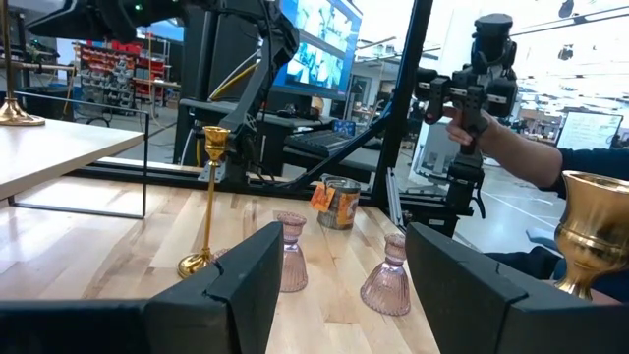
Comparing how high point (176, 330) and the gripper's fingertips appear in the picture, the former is lower.
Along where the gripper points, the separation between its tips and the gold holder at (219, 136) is 275 mm.
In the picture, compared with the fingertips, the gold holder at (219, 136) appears higher.
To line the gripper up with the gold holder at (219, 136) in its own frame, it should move 127 mm left and 25 mm down.
